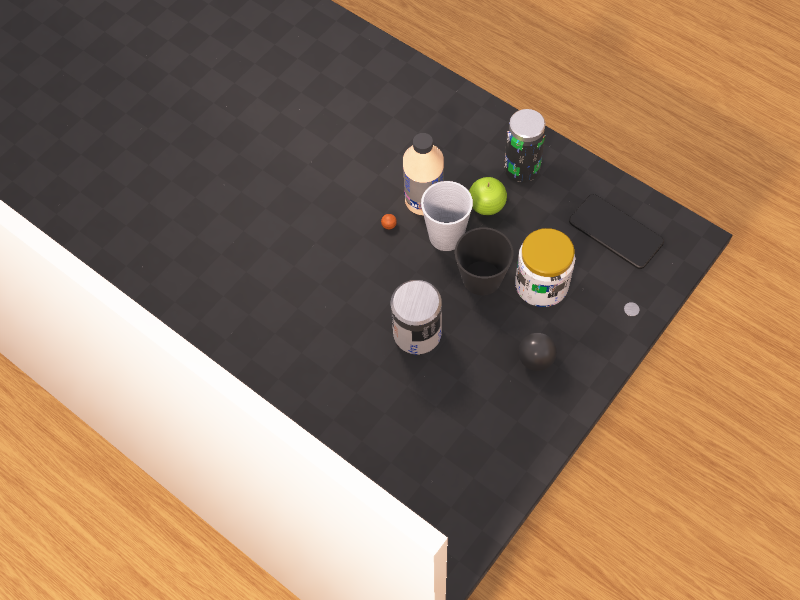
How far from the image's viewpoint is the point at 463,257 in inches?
63.59

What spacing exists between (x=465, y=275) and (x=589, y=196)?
0.277 metres

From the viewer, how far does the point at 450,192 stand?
1.622 meters

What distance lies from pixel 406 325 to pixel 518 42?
1.533 m

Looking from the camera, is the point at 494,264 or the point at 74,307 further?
the point at 494,264

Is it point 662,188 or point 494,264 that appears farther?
point 662,188

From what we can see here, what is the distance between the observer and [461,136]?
1.766 m

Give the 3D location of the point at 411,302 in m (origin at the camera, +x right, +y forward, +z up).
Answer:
(0.017, 1.501, -0.004)

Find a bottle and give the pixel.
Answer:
(421,170)

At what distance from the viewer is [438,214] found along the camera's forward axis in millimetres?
1664

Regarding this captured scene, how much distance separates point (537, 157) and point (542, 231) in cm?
16.8

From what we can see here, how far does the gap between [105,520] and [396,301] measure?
1.080 m

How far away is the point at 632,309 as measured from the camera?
1604 mm

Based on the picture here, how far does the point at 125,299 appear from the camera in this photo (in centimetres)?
102.4

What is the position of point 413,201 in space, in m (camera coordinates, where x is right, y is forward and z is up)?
(0.022, 1.669, 0.158)

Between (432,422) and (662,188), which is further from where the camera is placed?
(662,188)

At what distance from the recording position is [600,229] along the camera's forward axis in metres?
1.664

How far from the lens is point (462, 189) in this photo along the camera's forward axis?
160.2 centimetres
